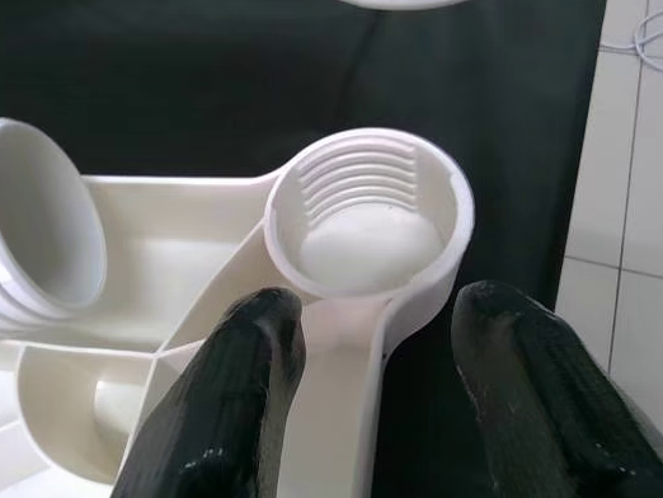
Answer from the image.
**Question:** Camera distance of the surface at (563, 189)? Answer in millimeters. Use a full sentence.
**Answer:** From the lens, the surface at (563, 189) is about 192 millimeters away.

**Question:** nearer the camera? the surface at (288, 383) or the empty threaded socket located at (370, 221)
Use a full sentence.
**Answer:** In this photo, of the surface at (288, 383) and the empty threaded socket located at (370, 221), the one closer to the camera is the surface at (288, 383).

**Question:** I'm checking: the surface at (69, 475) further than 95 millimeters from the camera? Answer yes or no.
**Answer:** Yes

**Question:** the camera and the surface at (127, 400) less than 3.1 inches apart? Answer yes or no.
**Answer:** No

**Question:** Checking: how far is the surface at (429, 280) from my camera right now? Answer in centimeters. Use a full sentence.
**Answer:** Relative to the camera, the surface at (429, 280) sits at a depth of 13.8 centimeters.

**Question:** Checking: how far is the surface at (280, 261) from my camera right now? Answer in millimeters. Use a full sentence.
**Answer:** From the viewpoint of this photo, the surface at (280, 261) is 154 millimeters away.

